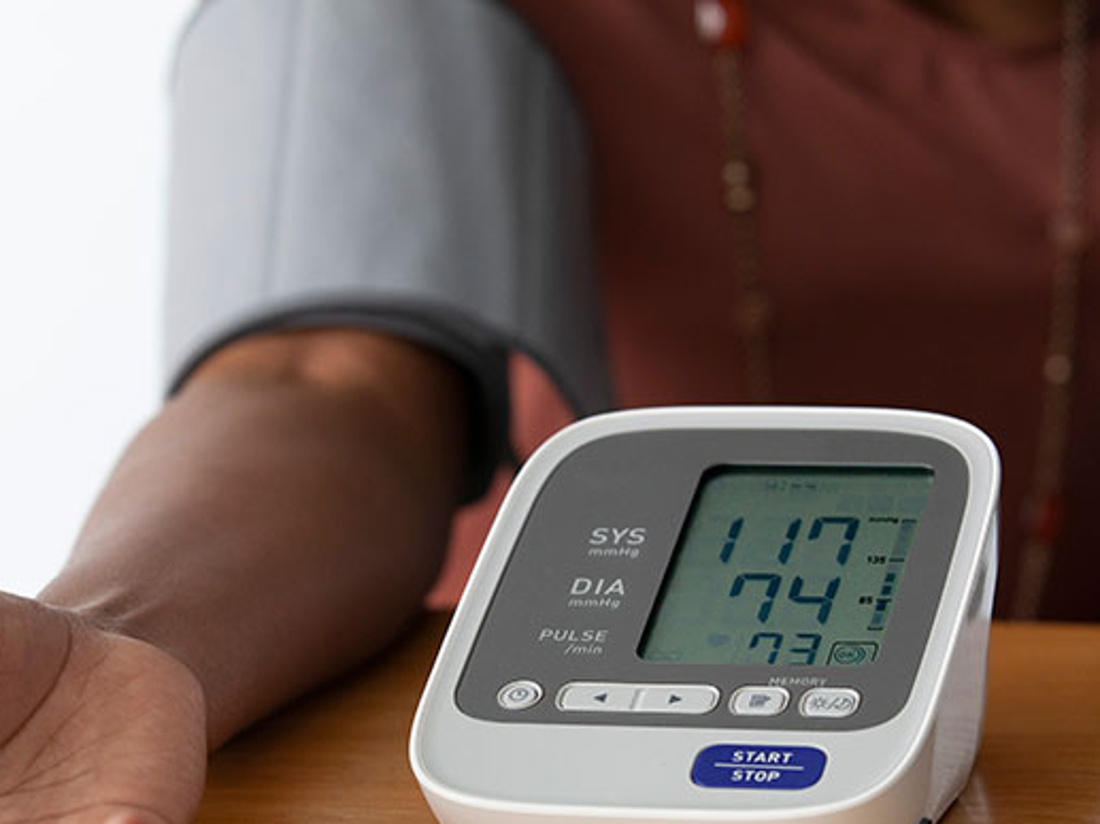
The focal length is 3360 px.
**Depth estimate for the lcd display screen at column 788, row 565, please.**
0.764 m

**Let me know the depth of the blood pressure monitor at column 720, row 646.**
0.753 m

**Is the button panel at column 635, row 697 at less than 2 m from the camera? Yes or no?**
yes

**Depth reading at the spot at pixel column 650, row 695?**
0.745 m

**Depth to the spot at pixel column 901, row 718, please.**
0.717 m

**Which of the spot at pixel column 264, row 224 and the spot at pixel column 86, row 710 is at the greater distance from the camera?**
the spot at pixel column 264, row 224

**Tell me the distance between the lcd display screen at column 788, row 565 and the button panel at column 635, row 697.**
0.051 m

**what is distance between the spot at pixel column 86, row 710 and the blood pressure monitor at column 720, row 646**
0.143 m

